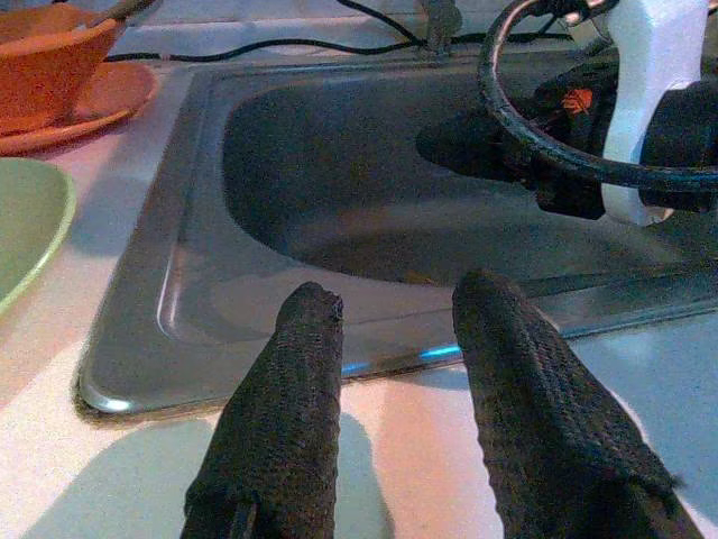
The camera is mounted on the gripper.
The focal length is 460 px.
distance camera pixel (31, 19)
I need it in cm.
34.0 centimetres
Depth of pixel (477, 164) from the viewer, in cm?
20.4 centimetres
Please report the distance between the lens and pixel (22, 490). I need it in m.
0.104 metres
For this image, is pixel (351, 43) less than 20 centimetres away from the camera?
no
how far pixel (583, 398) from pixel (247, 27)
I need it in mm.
510 millimetres
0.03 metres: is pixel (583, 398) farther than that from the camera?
yes
